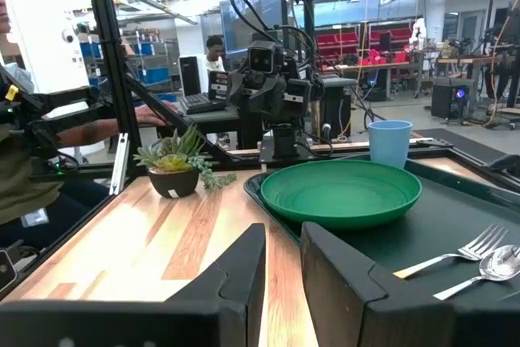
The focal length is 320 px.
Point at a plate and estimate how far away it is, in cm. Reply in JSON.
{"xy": [343, 190], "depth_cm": 59.5}
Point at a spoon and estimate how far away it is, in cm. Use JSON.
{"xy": [498, 264], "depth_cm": 36.8}
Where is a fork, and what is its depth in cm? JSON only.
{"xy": [462, 252], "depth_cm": 40.3}
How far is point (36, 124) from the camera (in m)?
0.672
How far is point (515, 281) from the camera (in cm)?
35.4
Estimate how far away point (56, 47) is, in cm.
297.0
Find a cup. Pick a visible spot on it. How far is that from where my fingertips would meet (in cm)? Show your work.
Where the fingertips would meet: pixel (281, 235), depth: about 10.9 cm
Cup: pixel (388, 142), depth: about 59.9 cm
Ahead = object depth - fingertip depth = 59.9 - 10.9 = 49.0 cm
Right of the fingertips: about 24.6 cm
Down from the fingertips: about -9.0 cm
Distance = sqrt(ahead^2 + right^2 + down^2) = sqrt(49.0^2 + 24.6^2 + (-9.0)^2) = 55.6 cm
